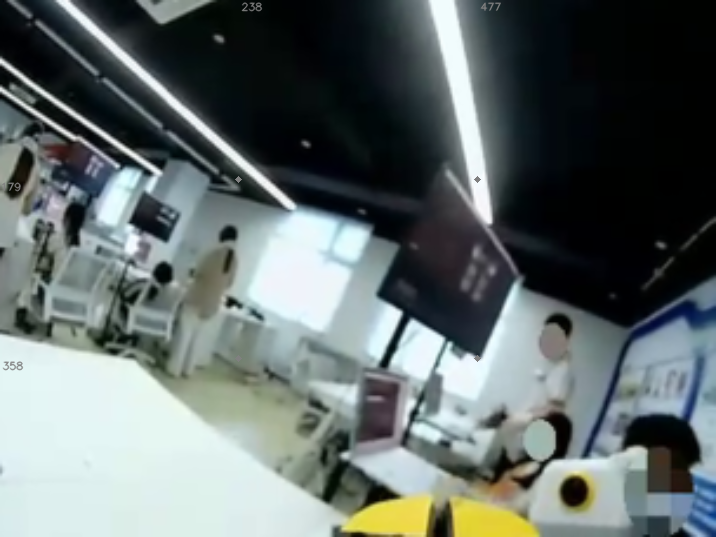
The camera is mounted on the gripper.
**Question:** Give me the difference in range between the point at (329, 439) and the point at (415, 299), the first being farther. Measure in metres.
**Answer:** 1.26

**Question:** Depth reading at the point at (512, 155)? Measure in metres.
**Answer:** 2.71

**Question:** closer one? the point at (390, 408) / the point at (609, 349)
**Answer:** point at (390, 408)

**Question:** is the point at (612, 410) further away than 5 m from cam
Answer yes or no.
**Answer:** no

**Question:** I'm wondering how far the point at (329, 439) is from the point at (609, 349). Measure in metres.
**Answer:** 3.46

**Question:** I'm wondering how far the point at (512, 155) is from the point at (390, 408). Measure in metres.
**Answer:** 2.37

